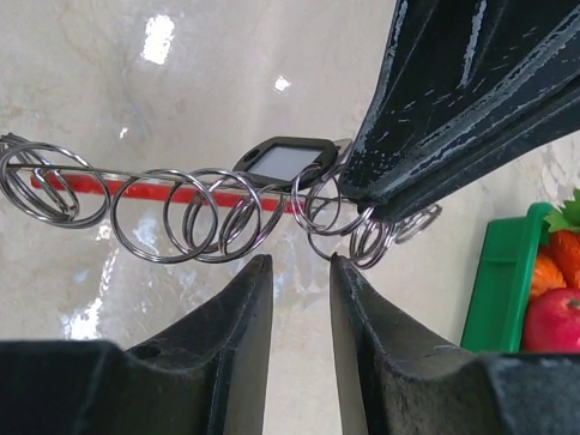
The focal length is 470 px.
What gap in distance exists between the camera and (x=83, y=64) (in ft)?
0.939

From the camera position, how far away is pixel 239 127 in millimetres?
339

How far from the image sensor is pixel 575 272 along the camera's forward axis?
1.441 ft

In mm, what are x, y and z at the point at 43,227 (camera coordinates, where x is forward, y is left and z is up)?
(274, 141, -5)

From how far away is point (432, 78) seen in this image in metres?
0.115

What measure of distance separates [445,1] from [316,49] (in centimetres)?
26.7

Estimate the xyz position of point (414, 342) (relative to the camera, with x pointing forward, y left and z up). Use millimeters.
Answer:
(79, -21, -21)

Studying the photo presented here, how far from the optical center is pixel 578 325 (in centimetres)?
36.9

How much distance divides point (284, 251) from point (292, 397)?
11.0 cm

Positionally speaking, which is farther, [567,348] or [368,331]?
[567,348]

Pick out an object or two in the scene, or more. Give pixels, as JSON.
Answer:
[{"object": "keyring", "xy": [199, 206]}]

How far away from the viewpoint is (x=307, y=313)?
365mm

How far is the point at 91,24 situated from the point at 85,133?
68mm

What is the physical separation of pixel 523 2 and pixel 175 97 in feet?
0.817

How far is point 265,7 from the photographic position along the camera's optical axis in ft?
1.157

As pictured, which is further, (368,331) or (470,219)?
(470,219)

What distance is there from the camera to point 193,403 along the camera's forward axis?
5.2 cm

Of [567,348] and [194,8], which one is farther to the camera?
[567,348]
